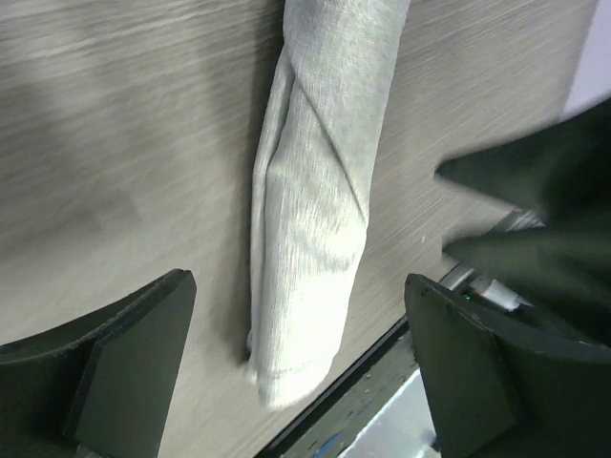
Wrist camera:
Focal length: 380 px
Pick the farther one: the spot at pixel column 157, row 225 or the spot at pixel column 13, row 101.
spot at pixel column 157, row 225
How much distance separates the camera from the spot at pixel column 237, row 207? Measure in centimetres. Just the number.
20.5
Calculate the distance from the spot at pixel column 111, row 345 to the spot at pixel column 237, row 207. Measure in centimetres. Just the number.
12.8
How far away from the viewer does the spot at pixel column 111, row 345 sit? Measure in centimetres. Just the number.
8.4
